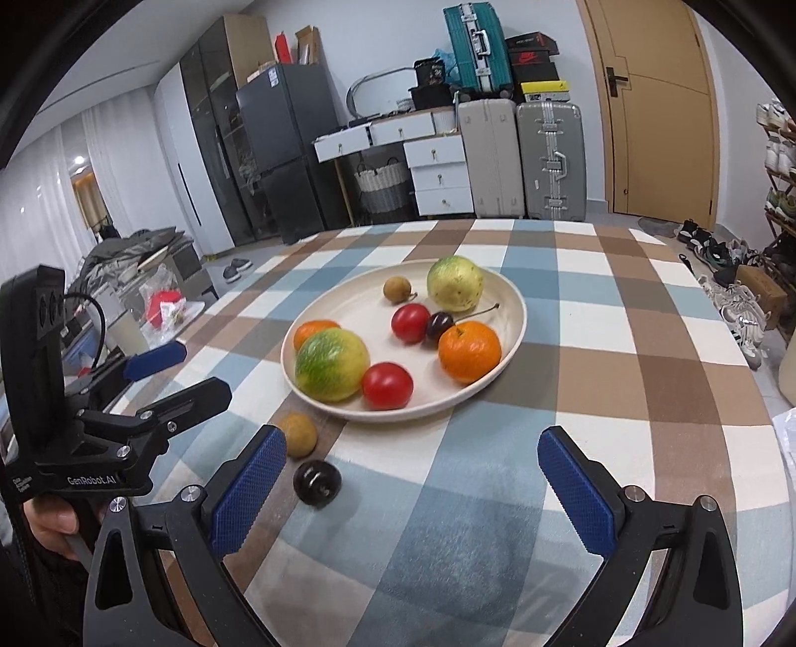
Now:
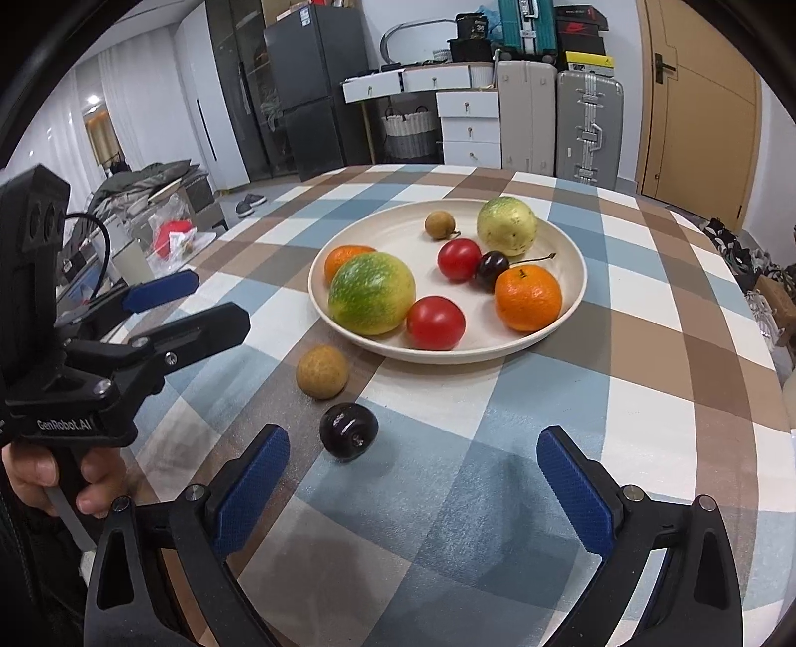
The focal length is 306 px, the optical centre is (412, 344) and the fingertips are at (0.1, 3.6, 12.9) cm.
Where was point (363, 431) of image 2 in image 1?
[329, 483]
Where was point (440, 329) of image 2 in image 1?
[389, 391]
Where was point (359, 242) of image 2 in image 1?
[322, 316]
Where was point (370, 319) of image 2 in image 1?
[330, 388]
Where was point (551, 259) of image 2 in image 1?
[497, 308]
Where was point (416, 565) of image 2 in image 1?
[379, 592]
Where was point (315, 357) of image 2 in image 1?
[286, 423]
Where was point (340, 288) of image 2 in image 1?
[302, 364]
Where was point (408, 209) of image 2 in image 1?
[368, 278]
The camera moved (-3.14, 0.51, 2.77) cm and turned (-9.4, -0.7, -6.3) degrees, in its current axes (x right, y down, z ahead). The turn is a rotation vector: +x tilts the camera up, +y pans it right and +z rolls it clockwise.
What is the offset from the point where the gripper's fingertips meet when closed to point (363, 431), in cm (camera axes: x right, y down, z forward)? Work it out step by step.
Same point in image 1: (329, 483)
Lens distortion: too large to triangulate
Depth ≈ 15.0 cm
Right of the camera ≈ -2.5 cm
Down from the camera ≈ 4.5 cm
Offset = (right, down, depth) - fingertips = (-2.5, 4.5, 15.0) - (0.1, 3.6, 12.9) = (-2.6, 0.9, 2.1) cm
Between the fingers? no
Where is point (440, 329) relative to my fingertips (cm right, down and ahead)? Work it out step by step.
Same point in image 1: (389, 391)
Lens distortion: small
Corrected for the turn = (389, 391) rotated by (9.4, 0.7, 6.3) degrees = (391, 338)
Shift in x = 391 - 440 = -49 px
Pixels from centre = 391 - 412 = -21 px
Depth = (focal length · move right - pixels from centre · move ahead) / shift = (306 · (-3.14) - (-21) · 2.77) / (-49) = (-960.84 - (-58.17)) / (-49) = -902.67 / (-49) = 18.4 cm
Right of the camera = (x - centre x) · depth / focal length = (440 - 412) · 18.4 / 306 = 1.7 cm
Down from the camera = (y - centre y) · depth / focal length = (329 - 344) · 18.4 / 306 = -0.9 cm
Offset = (right, down, depth) - fingertips = (1.7, -0.9, 18.4) - (0.1, 3.6, 12.9) = (1.6, -4.5, 5.5) cm
Between the fingers? no
